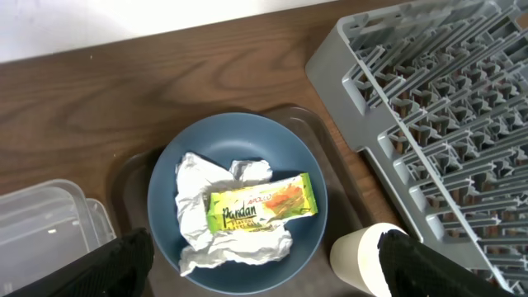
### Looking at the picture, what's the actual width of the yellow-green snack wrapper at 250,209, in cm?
5.2 cm

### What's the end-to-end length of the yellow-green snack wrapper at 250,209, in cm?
12.9 cm

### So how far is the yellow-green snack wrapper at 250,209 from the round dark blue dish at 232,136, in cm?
9.5 cm

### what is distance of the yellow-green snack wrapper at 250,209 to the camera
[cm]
31.8 cm

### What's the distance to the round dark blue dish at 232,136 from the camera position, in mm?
346 mm

